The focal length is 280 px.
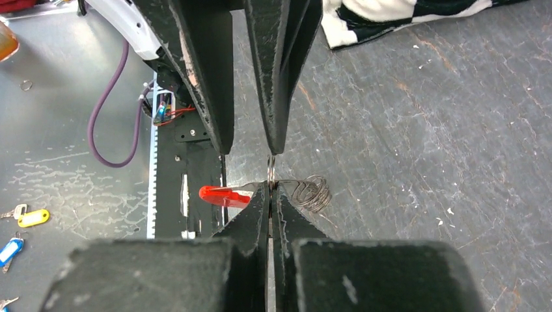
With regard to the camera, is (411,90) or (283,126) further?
(411,90)

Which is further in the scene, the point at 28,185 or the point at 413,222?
the point at 28,185

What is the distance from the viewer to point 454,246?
0.42 m

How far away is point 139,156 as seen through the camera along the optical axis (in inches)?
19.58

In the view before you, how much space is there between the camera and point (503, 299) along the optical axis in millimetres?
393

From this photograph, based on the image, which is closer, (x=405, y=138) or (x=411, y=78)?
(x=405, y=138)

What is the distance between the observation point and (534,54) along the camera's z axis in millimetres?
514

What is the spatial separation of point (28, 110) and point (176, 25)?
2.042 feet

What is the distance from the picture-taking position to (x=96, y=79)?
55.8 cm

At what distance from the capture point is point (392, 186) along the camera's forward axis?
454 millimetres

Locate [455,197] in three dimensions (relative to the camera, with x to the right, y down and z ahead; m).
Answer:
(0.286, 0.065, 0.442)

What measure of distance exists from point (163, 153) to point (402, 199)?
0.41 metres

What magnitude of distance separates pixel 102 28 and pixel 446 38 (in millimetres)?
707

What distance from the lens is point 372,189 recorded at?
0.45 metres

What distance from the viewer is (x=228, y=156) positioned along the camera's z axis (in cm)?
48.8

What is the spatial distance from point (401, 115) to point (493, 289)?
0.29 m

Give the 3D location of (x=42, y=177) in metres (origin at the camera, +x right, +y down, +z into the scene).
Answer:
(-0.412, 0.036, 0.495)
